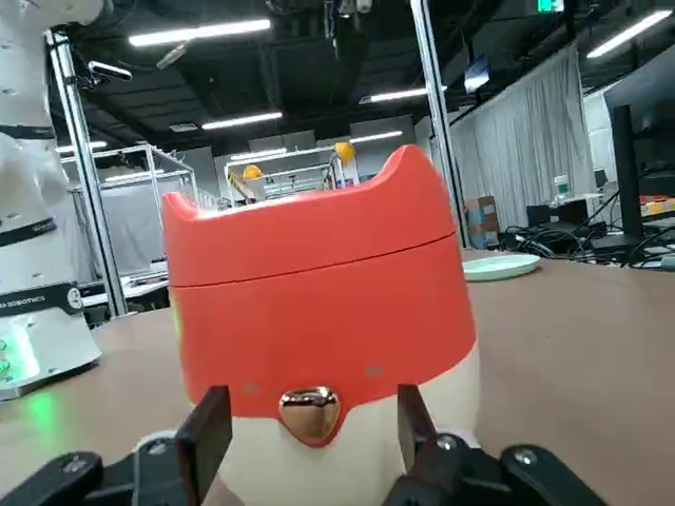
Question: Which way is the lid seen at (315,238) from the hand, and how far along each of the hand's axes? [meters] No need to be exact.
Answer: left 0.00, up 0.06, forward 0.02

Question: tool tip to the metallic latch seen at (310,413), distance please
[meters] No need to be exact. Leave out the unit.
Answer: 0.02

